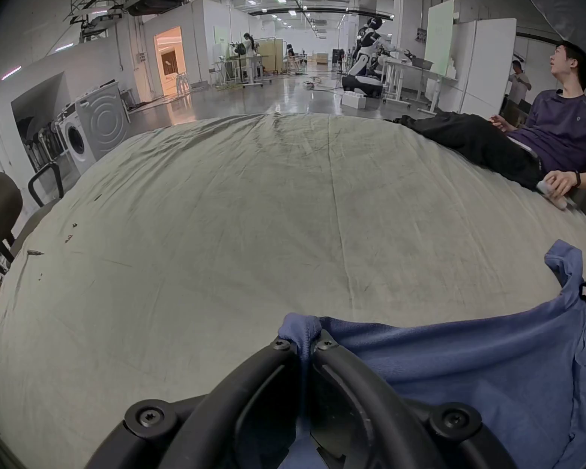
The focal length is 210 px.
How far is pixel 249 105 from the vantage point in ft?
9.671

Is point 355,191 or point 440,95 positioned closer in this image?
point 355,191

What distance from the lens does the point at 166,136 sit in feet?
2.037

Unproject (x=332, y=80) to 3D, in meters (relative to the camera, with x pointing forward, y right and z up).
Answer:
(4.087, 0.866, 3.595)

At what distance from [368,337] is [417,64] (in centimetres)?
395.0

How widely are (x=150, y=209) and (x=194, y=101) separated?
4819 mm

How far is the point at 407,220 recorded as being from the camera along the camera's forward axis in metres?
0.282

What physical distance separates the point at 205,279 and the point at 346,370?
0.201 meters

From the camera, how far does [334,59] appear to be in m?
4.742

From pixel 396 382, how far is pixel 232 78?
21.587 ft

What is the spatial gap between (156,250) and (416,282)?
33.6 cm

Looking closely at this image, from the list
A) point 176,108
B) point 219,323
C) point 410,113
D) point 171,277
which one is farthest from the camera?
point 176,108

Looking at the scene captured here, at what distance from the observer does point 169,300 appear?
209mm

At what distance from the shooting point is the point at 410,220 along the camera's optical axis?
283 millimetres

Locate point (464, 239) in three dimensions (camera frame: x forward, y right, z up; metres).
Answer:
(0.252, 0.255, -0.007)

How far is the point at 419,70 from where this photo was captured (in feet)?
7.569

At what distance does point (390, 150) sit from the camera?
453 millimetres

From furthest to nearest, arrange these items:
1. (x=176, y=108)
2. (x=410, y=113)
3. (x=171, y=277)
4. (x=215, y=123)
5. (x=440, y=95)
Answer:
(x=176, y=108)
(x=440, y=95)
(x=410, y=113)
(x=215, y=123)
(x=171, y=277)

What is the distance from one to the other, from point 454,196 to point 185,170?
1.810 feet

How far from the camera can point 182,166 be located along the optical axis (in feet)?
1.411

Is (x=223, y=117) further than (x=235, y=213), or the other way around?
(x=223, y=117)

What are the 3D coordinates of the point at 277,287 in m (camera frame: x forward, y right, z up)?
(0.220, -0.017, -0.055)

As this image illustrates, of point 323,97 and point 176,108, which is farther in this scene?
point 176,108
